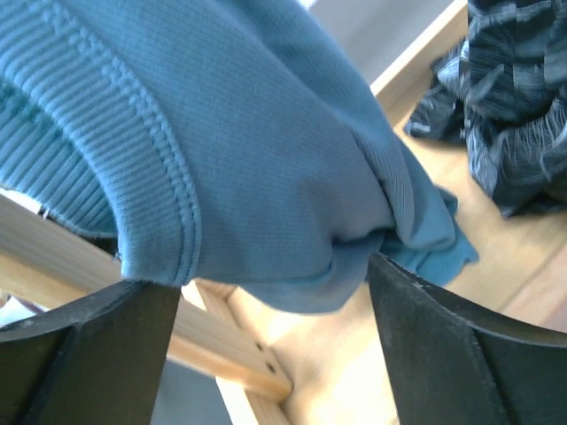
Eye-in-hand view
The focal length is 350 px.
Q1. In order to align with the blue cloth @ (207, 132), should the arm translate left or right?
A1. left

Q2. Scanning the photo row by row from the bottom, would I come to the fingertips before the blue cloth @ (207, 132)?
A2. yes

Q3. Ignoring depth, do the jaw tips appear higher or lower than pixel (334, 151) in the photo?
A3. lower

